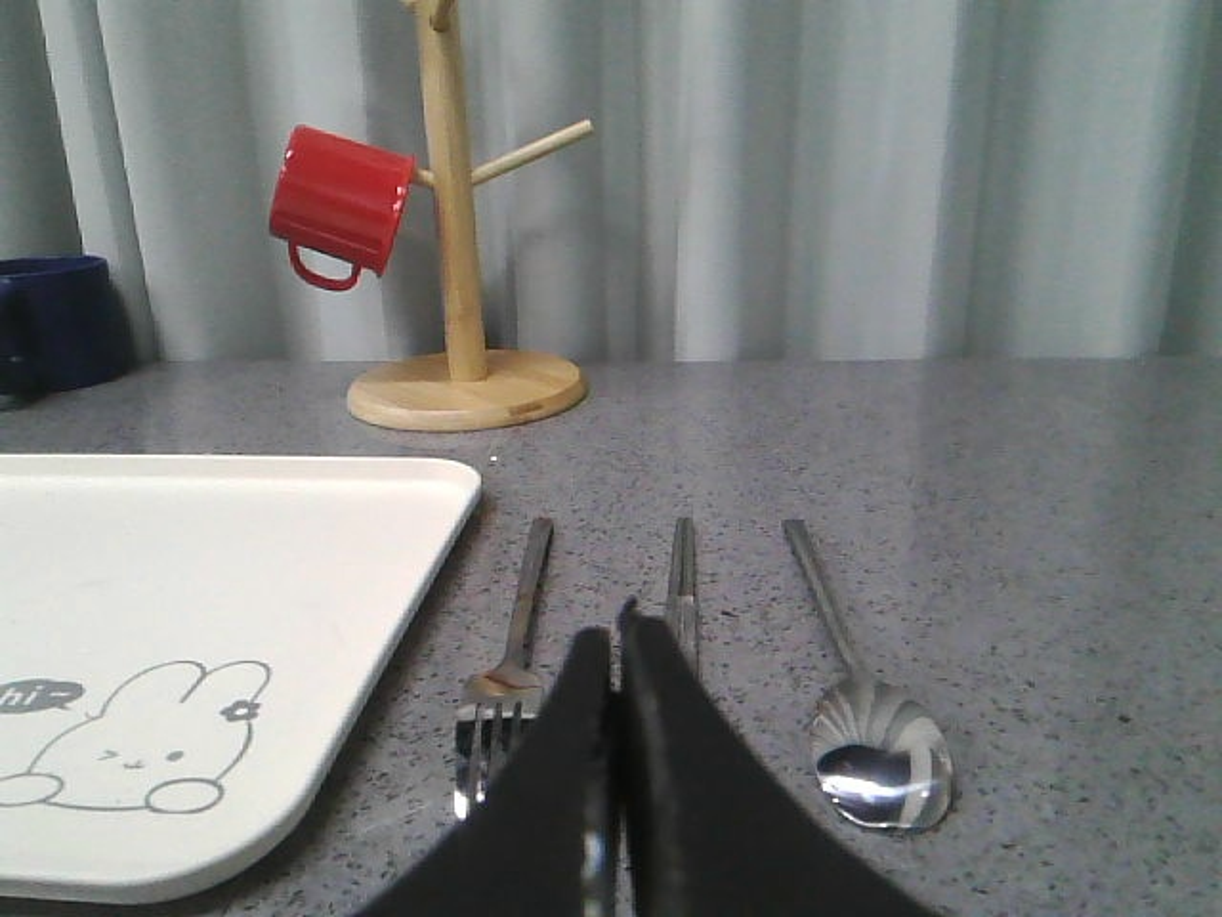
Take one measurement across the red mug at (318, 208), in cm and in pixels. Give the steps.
True size: about 6.8 cm
Opposite edges: (274, 195), (397, 231)
Size in pixels = sqrt((397 - 274)^2 + (231 - 195)^2) = 128 px
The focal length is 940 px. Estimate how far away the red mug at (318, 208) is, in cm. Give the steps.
Depth = focal length * true size / size in pixels = 940 * 6.8 / 128 = 49.9 cm
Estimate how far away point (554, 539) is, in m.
0.403
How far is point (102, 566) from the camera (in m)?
0.386
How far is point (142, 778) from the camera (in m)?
0.263
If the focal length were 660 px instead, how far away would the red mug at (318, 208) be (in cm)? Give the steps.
Depth = focal length * true size / size in pixels = 660 * 6.8 / 128 = 35.1 cm
